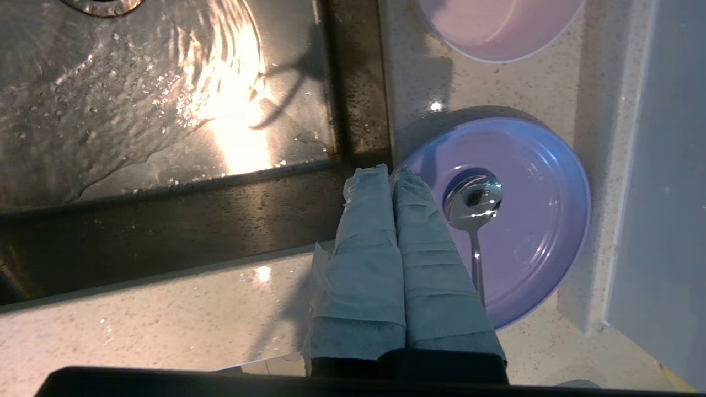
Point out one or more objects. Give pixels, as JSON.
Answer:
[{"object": "pale pink bowl", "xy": [497, 28]}, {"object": "metal spoon", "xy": [475, 210]}, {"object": "lilac round plate", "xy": [541, 220]}, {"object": "counter", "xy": [166, 314]}]

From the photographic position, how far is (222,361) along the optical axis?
1.049 ft
